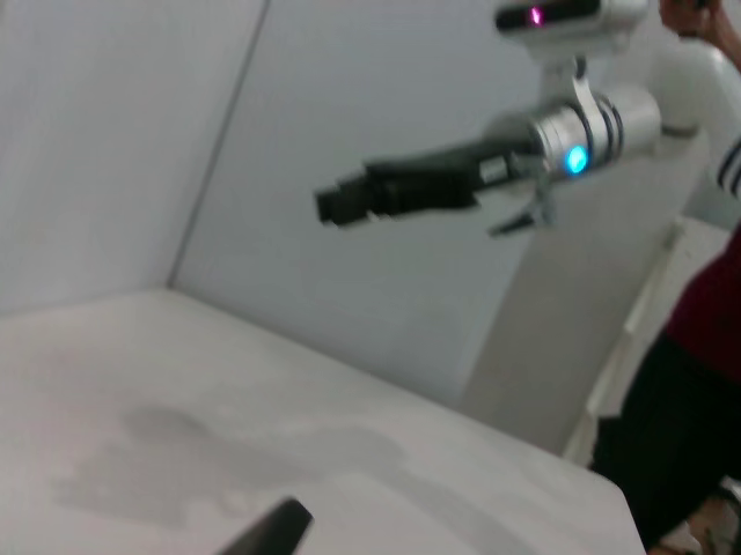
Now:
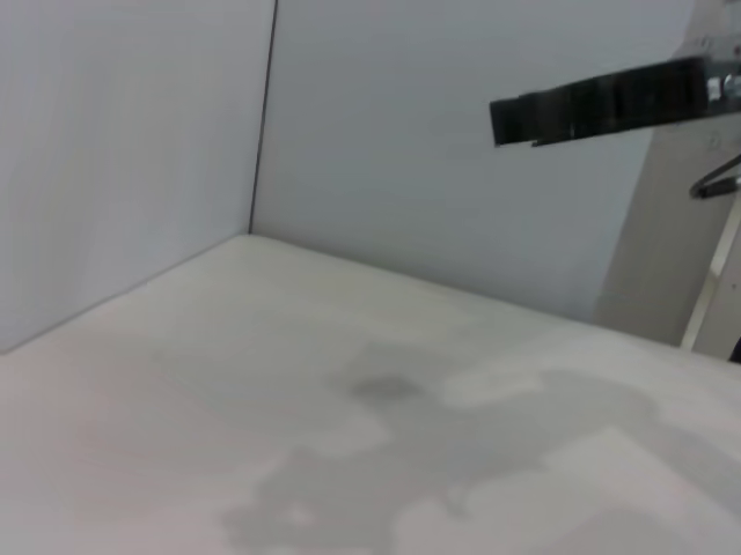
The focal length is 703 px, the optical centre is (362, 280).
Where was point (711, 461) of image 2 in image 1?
[524, 530]
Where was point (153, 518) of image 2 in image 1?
[39, 480]
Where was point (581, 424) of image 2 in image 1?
[423, 486]
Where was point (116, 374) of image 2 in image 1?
[26, 377]
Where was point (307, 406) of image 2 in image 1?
[190, 430]
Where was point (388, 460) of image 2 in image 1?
[250, 479]
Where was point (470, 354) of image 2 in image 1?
[343, 420]
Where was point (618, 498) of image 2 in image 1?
[437, 539]
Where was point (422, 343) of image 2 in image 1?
[303, 406]
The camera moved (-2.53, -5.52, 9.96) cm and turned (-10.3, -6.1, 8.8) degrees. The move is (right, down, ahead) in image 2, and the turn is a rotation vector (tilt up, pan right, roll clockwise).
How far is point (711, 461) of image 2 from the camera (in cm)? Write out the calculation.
Same point in image 1: (524, 530)
Lens distortion: small
Without the rotation = (524, 530) rotated by (10.3, 6.1, -8.8) degrees = (623, 368)
Shift in y = 368 - 461 = -93 px
Pixels from centre = 368 - 280 = 88 px
Depth = (focal length * move down - pixels from centre * move ahead) / shift = (703 * (-5.52) - 88 * 9.96) / (-93) = (-3880.56 - 876.48) / (-93) = -4757.04 / (-93) = 51.2 cm
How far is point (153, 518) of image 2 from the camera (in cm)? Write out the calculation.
Same point in image 1: (39, 480)
Lens distortion: small
Without the rotation = (39, 480) rotated by (10.3, 6.1, -8.8) degrees = (158, 381)
Shift in y = 381 - 518 = -137 px
Pixels from centre = 381 - 280 = 101 px
Depth = (focal length * move down - pixels from centre * move ahead) / shift = (703 * (-5.52) - 101 * 9.96) / (-137) = (-3880.56 - 1005.96) / (-137) = -4886.52 / (-137) = 35.7 cm
